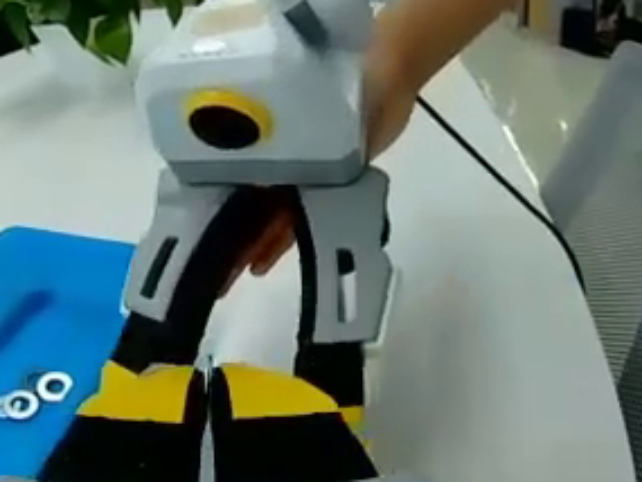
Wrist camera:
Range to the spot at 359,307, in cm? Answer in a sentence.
From where the picture was taken, the spot at 359,307 is about 16.3 cm away.
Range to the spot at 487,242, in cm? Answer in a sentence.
From where the picture was taken, the spot at 487,242 is about 35.7 cm away.
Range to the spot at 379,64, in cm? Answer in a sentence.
From where the picture was taken, the spot at 379,64 is about 20.6 cm away.
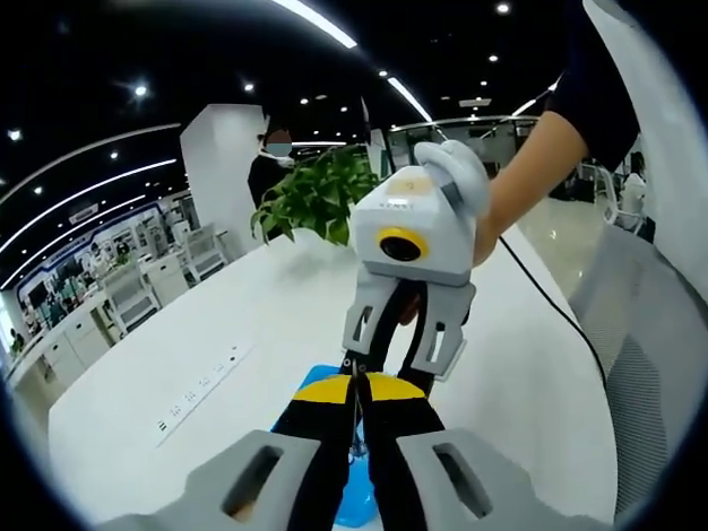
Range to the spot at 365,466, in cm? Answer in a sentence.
From where the picture was taken, the spot at 365,466 is about 17.8 cm away.
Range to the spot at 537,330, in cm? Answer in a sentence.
From where the picture was taken, the spot at 537,330 is about 27.9 cm away.
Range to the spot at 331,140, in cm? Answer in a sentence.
From where the picture was taken, the spot at 331,140 is about 506.6 cm away.
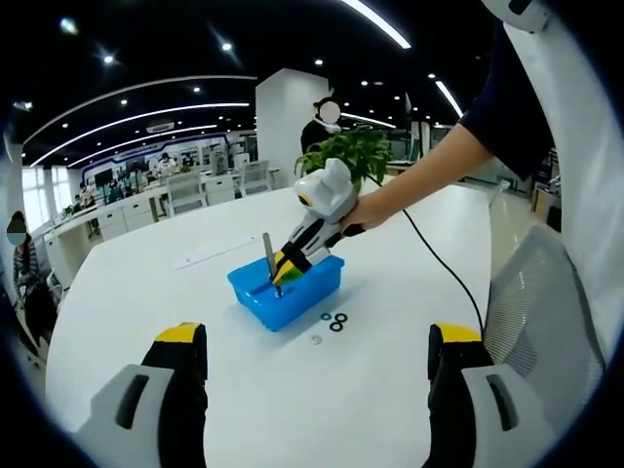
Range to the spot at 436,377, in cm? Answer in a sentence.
From where the picture was taken, the spot at 436,377 is about 6.2 cm away.
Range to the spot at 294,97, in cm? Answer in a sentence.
From where the picture was taken, the spot at 294,97 is about 295.4 cm away.
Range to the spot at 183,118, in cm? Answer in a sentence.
From where the picture was taken, the spot at 183,118 is about 400.7 cm away.
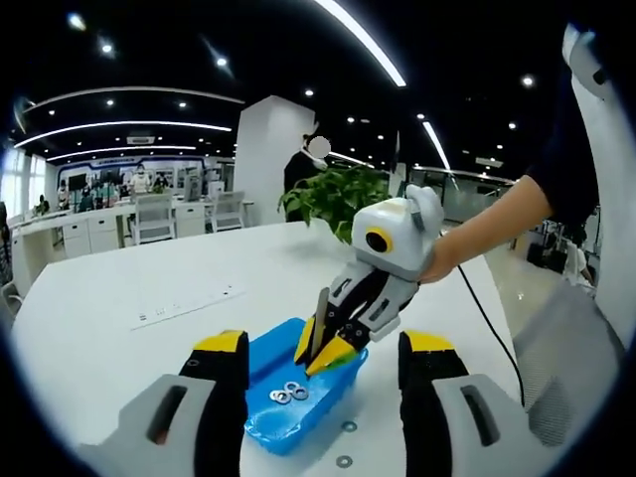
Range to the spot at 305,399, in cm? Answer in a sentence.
From where the picture was taken, the spot at 305,399 is about 19.4 cm away.
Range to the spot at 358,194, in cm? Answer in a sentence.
From where the picture was taken, the spot at 358,194 is about 65.5 cm away.
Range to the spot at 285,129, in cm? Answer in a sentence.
From where the picture was taken, the spot at 285,129 is about 316.7 cm away.
